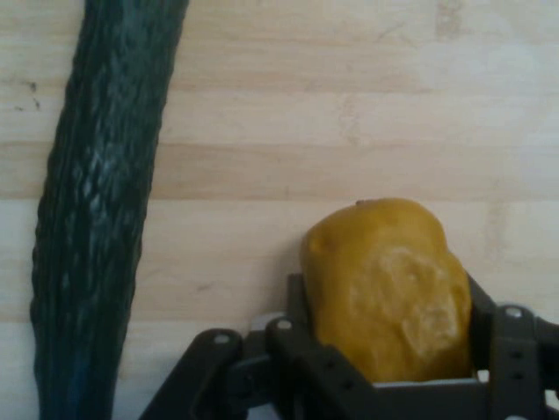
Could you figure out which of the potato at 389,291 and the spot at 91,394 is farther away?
spot at 91,394

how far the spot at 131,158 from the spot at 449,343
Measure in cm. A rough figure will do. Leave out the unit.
11

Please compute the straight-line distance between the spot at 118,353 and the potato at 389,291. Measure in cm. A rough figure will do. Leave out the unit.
9

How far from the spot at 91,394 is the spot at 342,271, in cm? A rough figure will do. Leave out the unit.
9

